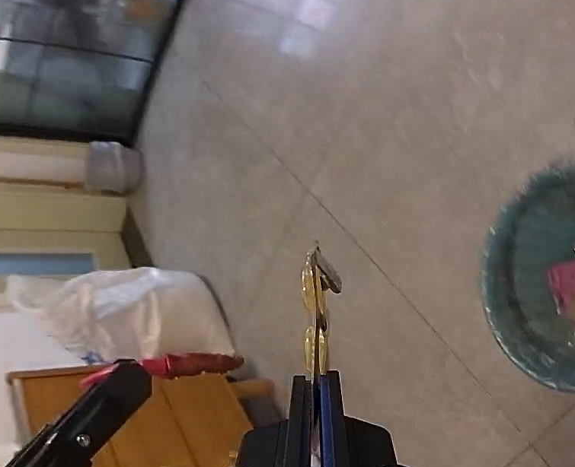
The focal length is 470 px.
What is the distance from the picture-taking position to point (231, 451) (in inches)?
37.97

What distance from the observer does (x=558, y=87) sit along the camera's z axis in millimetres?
670

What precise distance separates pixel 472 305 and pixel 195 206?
113.2 centimetres

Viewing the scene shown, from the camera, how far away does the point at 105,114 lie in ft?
7.16

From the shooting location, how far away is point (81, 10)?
187.1 cm

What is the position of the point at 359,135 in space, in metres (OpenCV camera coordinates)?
(0.163, -0.225, 1.043)

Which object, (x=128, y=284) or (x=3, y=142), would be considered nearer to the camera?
(x=128, y=284)

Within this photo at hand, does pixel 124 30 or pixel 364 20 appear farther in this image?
pixel 124 30

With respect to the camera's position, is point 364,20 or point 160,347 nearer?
point 364,20

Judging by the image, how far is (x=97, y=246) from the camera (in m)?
2.23

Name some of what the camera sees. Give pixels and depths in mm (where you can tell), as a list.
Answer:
- gold blister pack (314,309)
- bin (517,356): 467 mm
- white bag (126,309): 1306 mm

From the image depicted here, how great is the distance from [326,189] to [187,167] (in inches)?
31.32

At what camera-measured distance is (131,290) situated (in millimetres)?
1368

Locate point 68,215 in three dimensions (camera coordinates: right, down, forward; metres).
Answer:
(-1.092, -0.106, 2.149)

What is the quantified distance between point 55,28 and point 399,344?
2020 mm

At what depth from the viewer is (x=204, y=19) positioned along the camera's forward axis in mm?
1745

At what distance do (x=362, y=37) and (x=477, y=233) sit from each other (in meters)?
0.56

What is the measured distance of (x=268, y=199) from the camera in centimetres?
131.3
